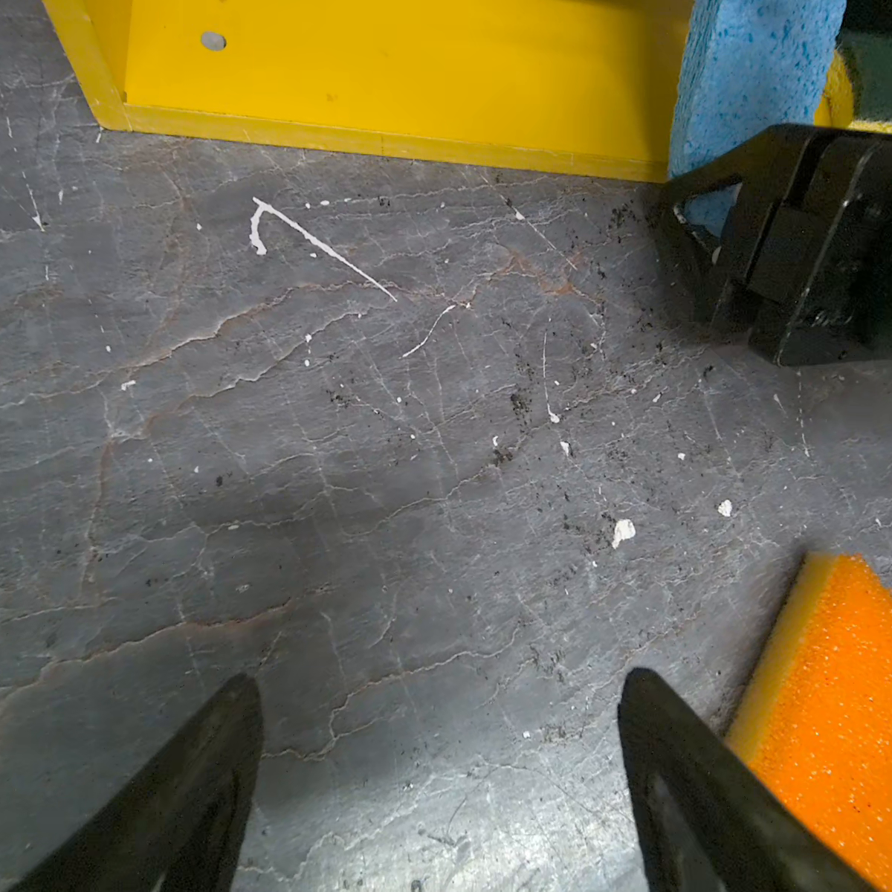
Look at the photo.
If this photo were printed on thin paper, held up to a light and viewed from the back, on which side would the blue sponge at (759, 50) be: right or left?
left
Pushing the blue sponge at (759, 50) leftward: does that bring it nearer the image centre?
yes
Taking the rectangular orange foam sponge at (853, 729) as zero, is the gripper's sideways error toward the camera's right or left?
left
Treating the image as a 2D array with row 0 at the bottom, is the blue sponge at (759, 50) in a higher-numbered row than the rectangular orange foam sponge at (853, 729)?
yes
Looking from the bottom of the picture upward, is the blue sponge at (759, 50) seen later than the rectangular orange foam sponge at (853, 729)?
yes
